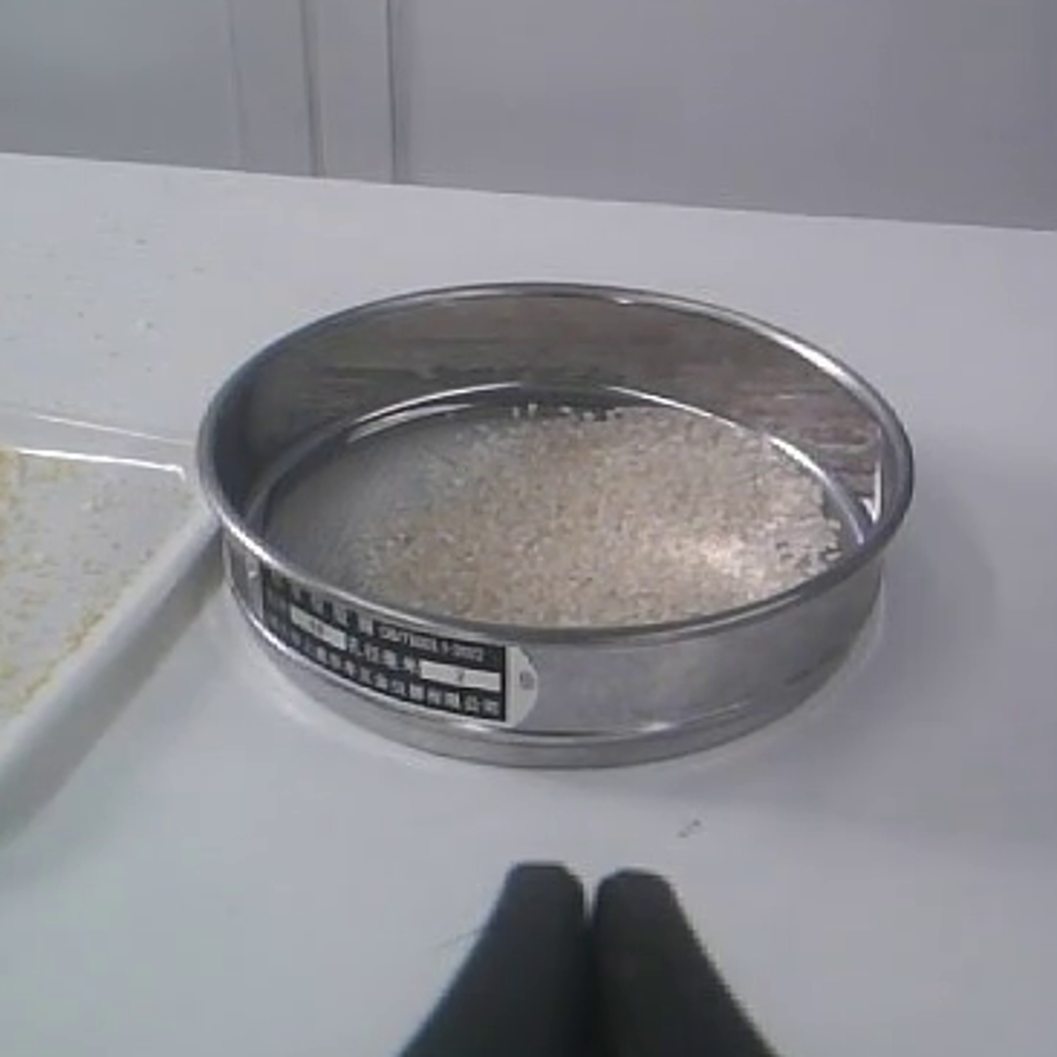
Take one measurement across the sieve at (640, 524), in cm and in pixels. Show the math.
Real size ≈ 17.8 cm
Opposite edges: (220, 524), (899, 524)
Apparent size = 899 − 220 = 679 px
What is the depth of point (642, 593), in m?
0.414
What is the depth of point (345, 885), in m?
0.330
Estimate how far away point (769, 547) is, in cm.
43.8
